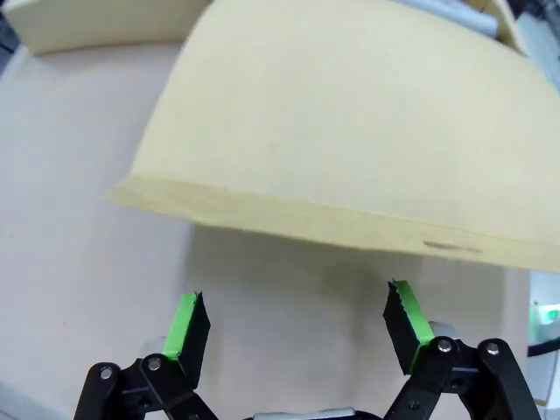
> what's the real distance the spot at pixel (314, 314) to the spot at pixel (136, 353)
5.1in
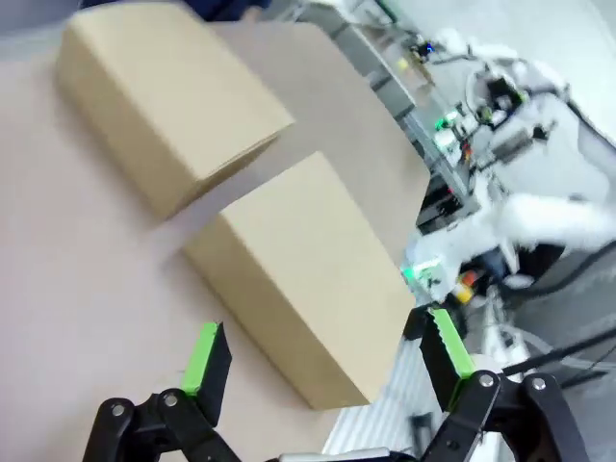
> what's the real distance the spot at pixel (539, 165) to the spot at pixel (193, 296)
147.6in
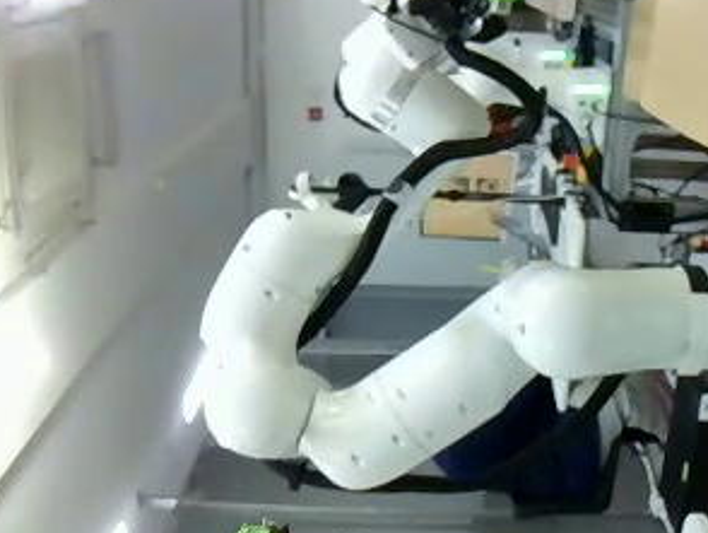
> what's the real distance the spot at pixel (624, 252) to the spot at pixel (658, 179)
9.3in
